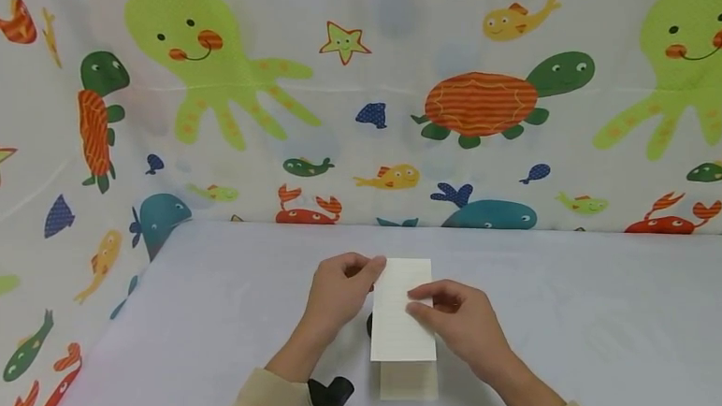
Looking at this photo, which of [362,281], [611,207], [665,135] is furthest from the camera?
[611,207]

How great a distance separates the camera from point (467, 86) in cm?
56.8

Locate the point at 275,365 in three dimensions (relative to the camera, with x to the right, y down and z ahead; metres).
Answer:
(-0.085, 0.181, 0.449)

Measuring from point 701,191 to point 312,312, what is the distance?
0.615 m

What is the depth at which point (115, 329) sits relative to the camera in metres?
0.674

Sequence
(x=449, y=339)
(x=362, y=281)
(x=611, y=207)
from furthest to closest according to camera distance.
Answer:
1. (x=611, y=207)
2. (x=362, y=281)
3. (x=449, y=339)

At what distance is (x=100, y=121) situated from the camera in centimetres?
64.2

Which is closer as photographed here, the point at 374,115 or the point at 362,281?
the point at 362,281

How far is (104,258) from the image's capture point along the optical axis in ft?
2.050

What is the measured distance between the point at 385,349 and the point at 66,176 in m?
0.423

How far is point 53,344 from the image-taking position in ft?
1.828

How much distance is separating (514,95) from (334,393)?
1.505ft

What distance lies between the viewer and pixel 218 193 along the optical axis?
79.0cm

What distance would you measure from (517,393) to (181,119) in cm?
59.8

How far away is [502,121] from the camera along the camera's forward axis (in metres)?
0.600

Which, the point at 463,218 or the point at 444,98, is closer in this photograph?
the point at 444,98

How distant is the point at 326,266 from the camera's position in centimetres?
52.4

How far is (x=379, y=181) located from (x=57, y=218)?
1.411ft

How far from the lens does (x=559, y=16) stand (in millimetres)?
479

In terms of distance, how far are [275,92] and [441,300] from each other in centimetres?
38.5

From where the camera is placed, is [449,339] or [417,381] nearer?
[449,339]

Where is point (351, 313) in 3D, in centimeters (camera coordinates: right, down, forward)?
(-1.0, 13.8, 49.6)

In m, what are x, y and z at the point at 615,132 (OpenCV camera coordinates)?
(0.349, -0.107, 0.580)
